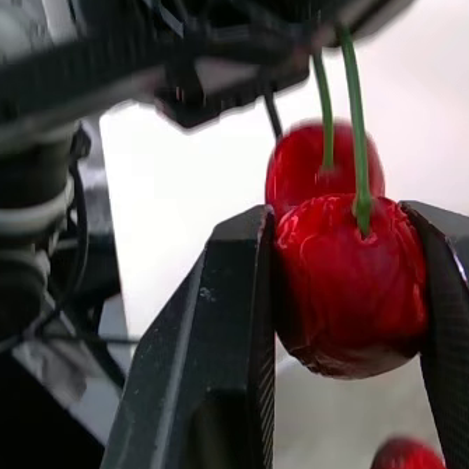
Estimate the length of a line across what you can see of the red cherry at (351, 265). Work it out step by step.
Real size: about 2.7 cm
Edges: (351, 195), (351, 378)
Size in the image = 378 - 195 = 183 px
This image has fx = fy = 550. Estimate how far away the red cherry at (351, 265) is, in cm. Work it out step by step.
Depth = focal length * real size / size in the image = 550 * 2.7 / 183 = 8.1 cm
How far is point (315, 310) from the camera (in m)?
0.08
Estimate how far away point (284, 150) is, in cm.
10.3
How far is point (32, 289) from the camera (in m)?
0.28
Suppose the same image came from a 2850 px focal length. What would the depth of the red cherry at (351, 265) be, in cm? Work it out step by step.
Depth = focal length * real size / size in the image = 2850 * 2.7 / 183 = 42.0 cm
